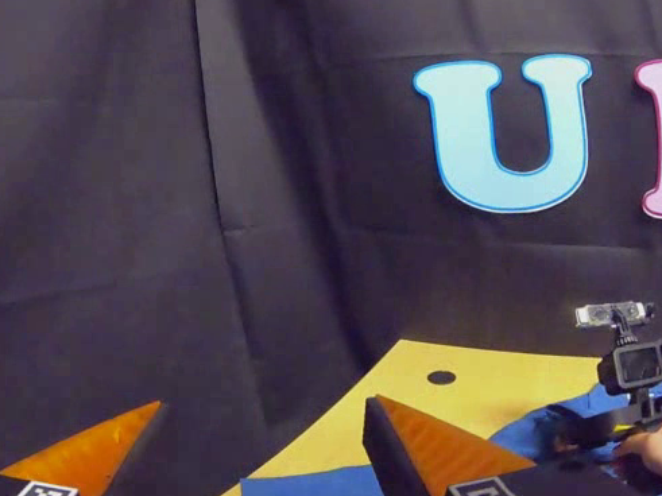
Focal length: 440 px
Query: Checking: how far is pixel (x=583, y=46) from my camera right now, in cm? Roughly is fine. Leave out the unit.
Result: 60
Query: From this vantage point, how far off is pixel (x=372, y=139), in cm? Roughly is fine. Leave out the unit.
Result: 85
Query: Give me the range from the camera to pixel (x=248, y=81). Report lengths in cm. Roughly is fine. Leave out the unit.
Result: 90
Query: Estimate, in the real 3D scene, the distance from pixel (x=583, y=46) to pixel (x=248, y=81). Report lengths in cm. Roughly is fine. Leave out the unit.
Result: 72
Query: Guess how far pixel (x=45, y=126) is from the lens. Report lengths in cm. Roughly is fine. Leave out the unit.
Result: 59
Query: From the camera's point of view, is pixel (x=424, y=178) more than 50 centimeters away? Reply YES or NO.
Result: YES
